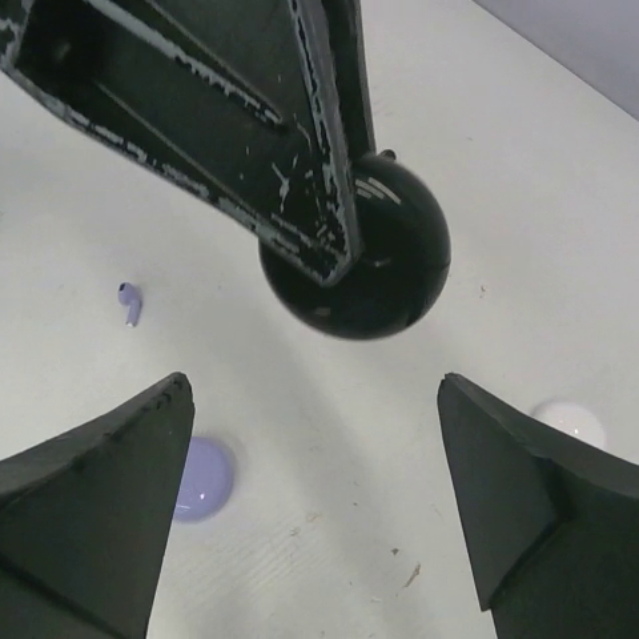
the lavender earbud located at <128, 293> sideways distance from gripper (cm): left: 13.8
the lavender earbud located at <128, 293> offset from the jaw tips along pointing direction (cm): 17.1
